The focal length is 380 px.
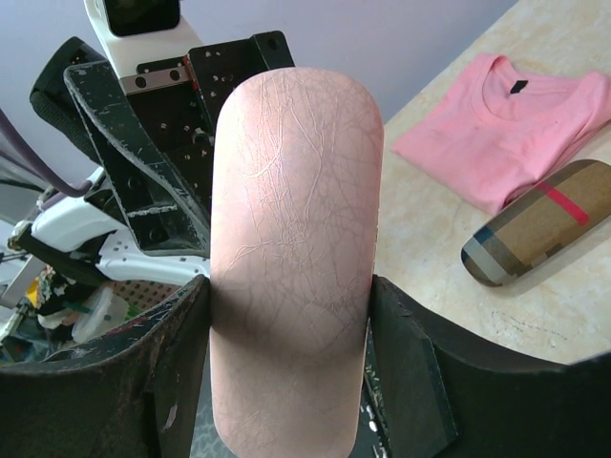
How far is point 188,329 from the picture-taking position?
0.109m

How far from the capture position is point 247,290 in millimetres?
126

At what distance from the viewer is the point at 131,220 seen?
198 millimetres

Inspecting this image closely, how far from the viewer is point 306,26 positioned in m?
0.622

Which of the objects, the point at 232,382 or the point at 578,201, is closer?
the point at 232,382

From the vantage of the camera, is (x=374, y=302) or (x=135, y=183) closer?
(x=374, y=302)

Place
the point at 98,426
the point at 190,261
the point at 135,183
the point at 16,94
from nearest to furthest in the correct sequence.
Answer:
the point at 98,426
the point at 135,183
the point at 190,261
the point at 16,94

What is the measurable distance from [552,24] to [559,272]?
0.395m

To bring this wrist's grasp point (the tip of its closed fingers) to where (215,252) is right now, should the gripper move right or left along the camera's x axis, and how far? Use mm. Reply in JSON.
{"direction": "left", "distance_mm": 28}

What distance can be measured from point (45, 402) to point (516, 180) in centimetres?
45.0

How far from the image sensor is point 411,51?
0.675 m

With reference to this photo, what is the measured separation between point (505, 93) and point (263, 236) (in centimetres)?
50.0

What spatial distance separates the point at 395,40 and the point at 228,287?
667mm

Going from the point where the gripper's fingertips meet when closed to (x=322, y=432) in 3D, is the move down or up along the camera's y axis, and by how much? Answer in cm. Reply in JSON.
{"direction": "down", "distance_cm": 5.3}

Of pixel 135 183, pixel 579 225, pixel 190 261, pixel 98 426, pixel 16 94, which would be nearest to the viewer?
pixel 98 426

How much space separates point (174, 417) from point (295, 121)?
92 millimetres

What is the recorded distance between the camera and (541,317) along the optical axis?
343mm

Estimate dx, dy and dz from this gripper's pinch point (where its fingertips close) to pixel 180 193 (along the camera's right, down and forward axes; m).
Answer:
(-0.051, -0.037, 0.014)

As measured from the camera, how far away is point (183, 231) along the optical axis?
18.4cm

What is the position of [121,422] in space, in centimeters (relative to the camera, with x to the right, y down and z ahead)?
(-3.4, 3.5, 6.8)

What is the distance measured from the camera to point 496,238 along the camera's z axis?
0.374m

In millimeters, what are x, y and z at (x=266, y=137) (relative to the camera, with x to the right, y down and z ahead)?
(-12, -30, 121)

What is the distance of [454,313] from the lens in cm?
40.4

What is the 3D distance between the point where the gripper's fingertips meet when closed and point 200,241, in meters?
0.049

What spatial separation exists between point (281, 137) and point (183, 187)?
6.5 cm

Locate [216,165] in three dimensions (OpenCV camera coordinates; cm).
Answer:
(-3.1, -2.3, 13.1)

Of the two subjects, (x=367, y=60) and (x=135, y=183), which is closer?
(x=135, y=183)
